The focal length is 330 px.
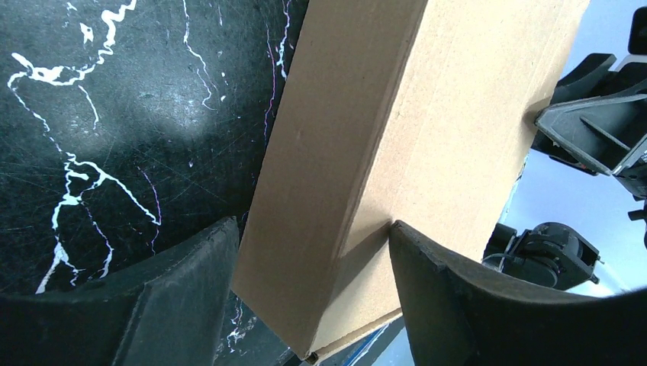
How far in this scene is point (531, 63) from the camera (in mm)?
209

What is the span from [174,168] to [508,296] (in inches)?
4.57

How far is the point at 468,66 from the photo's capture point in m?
0.149

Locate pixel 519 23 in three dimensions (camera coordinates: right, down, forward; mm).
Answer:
(108, -87, 174)

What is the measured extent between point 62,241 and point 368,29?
0.128m

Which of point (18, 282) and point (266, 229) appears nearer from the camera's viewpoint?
point (18, 282)

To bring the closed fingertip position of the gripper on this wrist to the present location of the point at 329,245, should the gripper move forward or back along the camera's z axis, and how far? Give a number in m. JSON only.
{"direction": "back", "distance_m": 0.023}

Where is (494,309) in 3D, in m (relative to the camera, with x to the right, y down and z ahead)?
(0.034, 0.024, 0.063)

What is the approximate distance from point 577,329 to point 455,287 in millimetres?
34

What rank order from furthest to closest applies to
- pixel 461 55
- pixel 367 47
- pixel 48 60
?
pixel 461 55 → pixel 367 47 → pixel 48 60

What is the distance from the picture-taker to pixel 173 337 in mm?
85

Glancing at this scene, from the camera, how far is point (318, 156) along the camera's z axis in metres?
0.132

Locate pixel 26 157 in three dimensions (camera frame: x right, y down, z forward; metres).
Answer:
(-0.084, -0.008, 0.093)

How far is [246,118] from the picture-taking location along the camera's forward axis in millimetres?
144

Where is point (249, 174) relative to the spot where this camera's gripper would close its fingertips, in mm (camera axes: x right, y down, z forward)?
(-30, -23, 7)

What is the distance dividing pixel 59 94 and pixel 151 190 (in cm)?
4.3

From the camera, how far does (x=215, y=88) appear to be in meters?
0.129

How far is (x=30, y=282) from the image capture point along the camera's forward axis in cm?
10.5

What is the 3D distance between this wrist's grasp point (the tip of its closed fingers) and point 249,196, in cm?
3.5

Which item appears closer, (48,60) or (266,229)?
(48,60)

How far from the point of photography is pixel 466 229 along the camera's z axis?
23.0cm

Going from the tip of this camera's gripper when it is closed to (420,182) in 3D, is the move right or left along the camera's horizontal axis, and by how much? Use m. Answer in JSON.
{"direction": "right", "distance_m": 0.050}

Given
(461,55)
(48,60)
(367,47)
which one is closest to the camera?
(48,60)

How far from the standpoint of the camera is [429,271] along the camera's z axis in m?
0.098

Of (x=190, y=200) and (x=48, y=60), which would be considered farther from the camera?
(x=190, y=200)

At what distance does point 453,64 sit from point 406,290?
94mm

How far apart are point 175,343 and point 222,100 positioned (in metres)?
0.089
